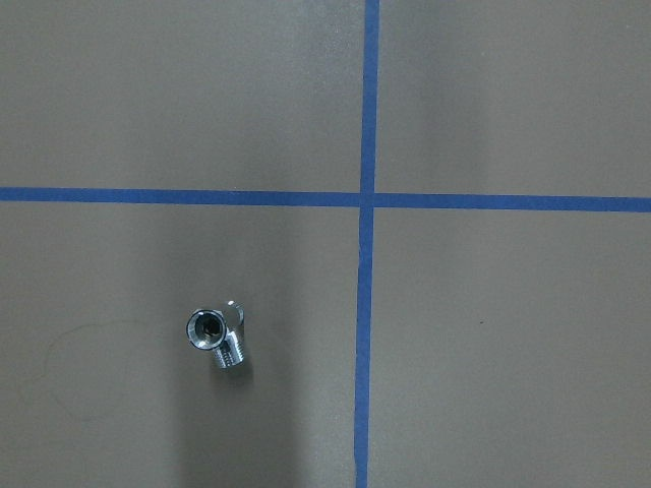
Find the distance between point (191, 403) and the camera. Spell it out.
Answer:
Thirty-four centimetres
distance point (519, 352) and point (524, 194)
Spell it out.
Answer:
Eleven centimetres
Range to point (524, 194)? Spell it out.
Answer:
Thirty-three centimetres
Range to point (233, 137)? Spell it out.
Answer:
Thirty-three centimetres
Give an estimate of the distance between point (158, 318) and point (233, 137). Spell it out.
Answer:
Fourteen centimetres
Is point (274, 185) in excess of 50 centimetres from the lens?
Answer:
No
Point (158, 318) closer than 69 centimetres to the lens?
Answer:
Yes
